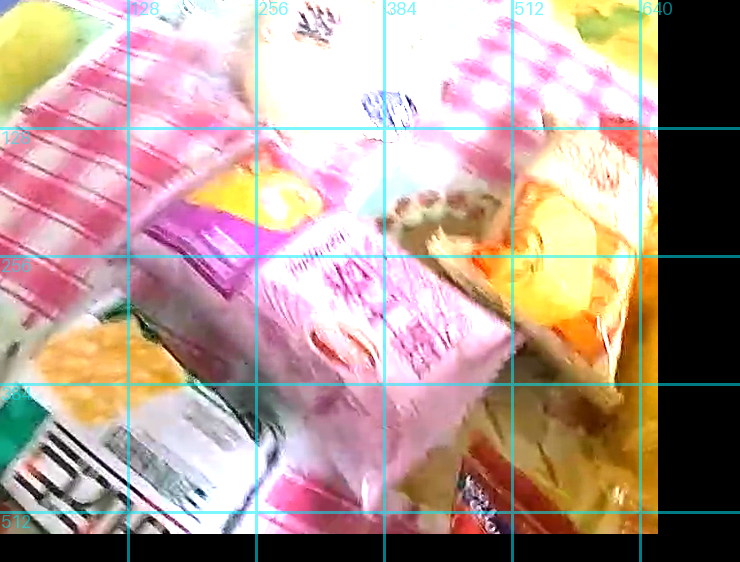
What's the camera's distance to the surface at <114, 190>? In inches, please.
7.4 in
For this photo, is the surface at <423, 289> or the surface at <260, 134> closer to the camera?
The surface at <423, 289>
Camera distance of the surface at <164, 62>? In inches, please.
8.8 in
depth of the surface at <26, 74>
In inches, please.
8.4 in
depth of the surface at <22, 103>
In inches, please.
8.0 in
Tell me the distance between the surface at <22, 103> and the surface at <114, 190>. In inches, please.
2.6 in
